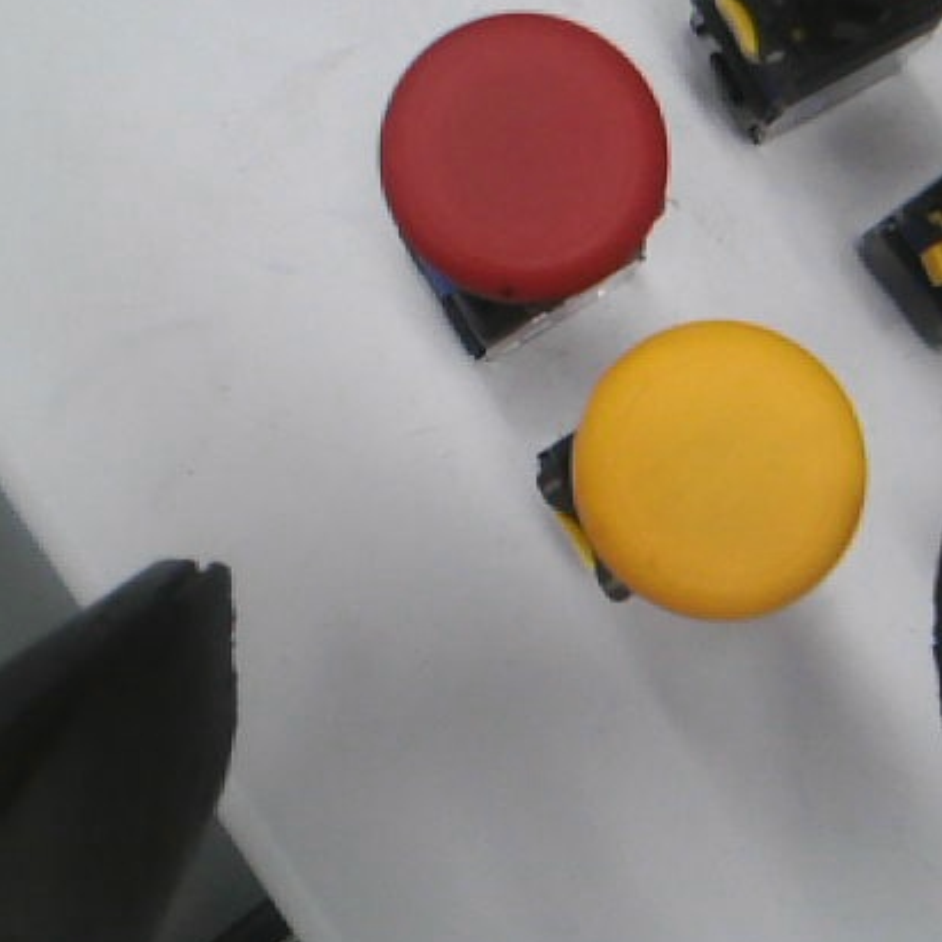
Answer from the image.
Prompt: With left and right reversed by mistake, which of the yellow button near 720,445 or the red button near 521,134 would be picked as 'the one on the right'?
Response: the red button

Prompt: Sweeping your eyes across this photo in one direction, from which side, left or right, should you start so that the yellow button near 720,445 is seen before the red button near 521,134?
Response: right

